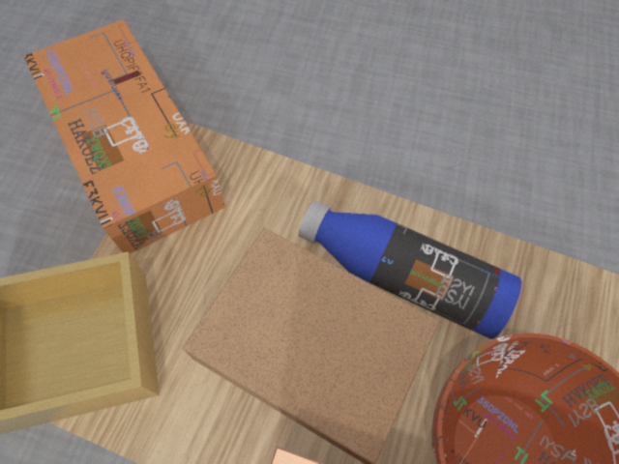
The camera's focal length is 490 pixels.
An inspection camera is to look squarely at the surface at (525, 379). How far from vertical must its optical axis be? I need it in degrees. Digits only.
56
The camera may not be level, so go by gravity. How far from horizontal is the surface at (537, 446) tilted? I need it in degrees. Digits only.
0
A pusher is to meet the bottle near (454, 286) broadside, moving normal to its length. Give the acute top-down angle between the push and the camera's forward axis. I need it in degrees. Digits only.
26
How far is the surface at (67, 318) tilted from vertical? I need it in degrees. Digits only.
90
